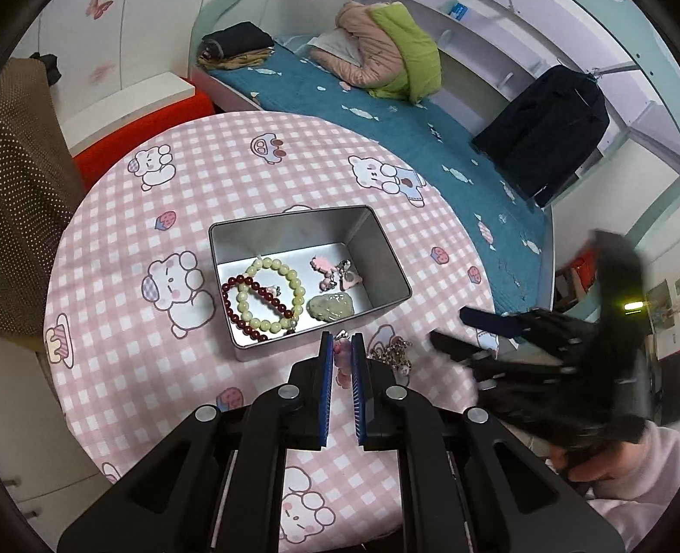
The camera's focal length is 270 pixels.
**Can you tell me whether pixel column 237, row 336 or the open metal tin at column 375, row 255 is closer to the camera?**
pixel column 237, row 336

**Can you tell me whether the round table at column 124, row 341 or pixel column 339, row 291 is closer to the camera?**
the round table at column 124, row 341

**Can you tell me whether pixel column 206, row 373 or the small pink charm at column 342, row 363 is closer to the camera?**
the small pink charm at column 342, row 363

**Can you tell me whether the teal bed at column 405, row 125 or the green stone pendant at column 331, row 306 is closer to the camera?**
the green stone pendant

**Can you tell me whether pixel column 327, row 49 or pixel column 501, row 174 is closer to the camera?**
pixel column 327, row 49

